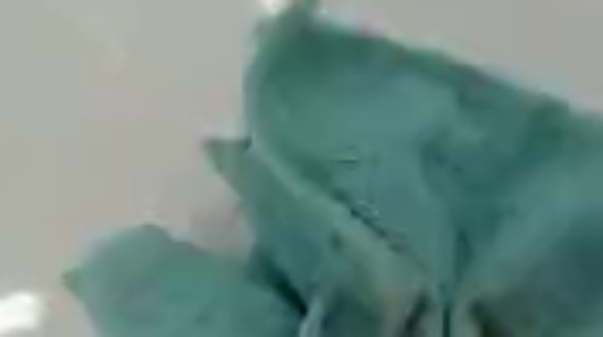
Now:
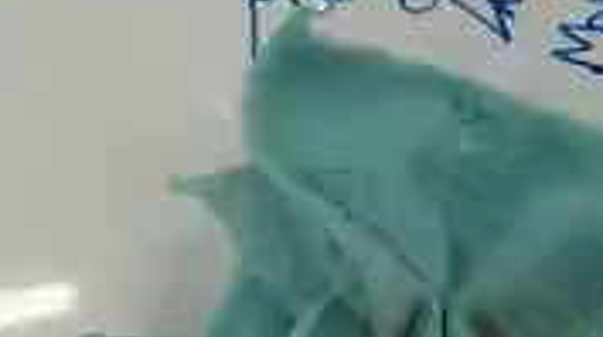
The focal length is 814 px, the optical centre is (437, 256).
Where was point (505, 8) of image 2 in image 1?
out of view
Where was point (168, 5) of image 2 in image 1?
out of view
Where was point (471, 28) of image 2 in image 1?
out of view
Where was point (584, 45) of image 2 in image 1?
out of view
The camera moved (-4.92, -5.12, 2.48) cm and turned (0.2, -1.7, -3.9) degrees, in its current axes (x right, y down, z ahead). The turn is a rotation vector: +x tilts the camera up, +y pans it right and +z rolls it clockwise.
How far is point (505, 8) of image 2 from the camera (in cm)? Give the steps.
Same point in image 1: out of view, so can't triangulate
Estimated depth ~ 25.8 cm
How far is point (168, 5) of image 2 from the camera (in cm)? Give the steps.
Same point in image 1: out of view, so can't triangulate
Estimated depth ~ 27.1 cm
